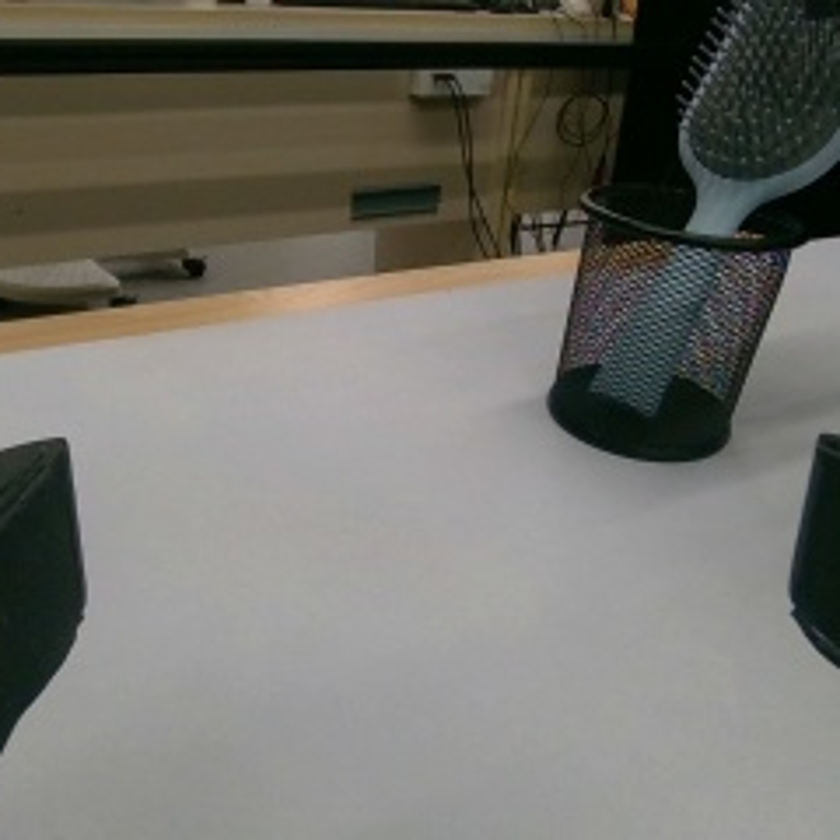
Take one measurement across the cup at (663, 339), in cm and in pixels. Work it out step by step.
Physical span ≈ 9.3 cm
Edges: (636, 455), (688, 237)
Span in pixels = √((688 − 636)² + (455 − 237)²) = 224 px
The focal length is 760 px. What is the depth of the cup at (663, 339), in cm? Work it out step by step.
Distance from the camera = focal length × physical span / span in pixels = 760 × 9.3 / 224 = 31.6 cm
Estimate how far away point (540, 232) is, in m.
1.766
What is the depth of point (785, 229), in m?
0.308
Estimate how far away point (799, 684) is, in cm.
22.2
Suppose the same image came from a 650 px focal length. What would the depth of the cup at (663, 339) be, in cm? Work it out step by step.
Distance from the camera = focal length × physical span / span in pixels = 650 × 9.3 / 224 = 27.0 cm
